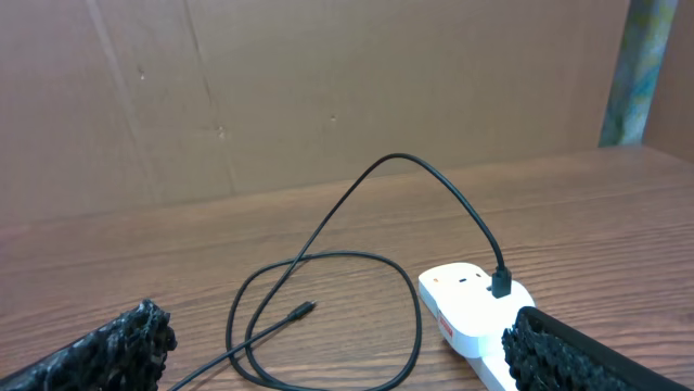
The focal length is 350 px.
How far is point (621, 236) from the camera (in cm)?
39.3
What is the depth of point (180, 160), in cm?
61.3
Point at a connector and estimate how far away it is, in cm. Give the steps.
Position in the image: (502, 275)
Edges: (501, 268), (501, 297)
Span in the image = 297 - 268 = 29 px
True span: about 2.2 cm
Depth = focal length * true span / span in the image = 350 * 2.2 / 29 = 26.6 cm
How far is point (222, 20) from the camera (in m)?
0.526
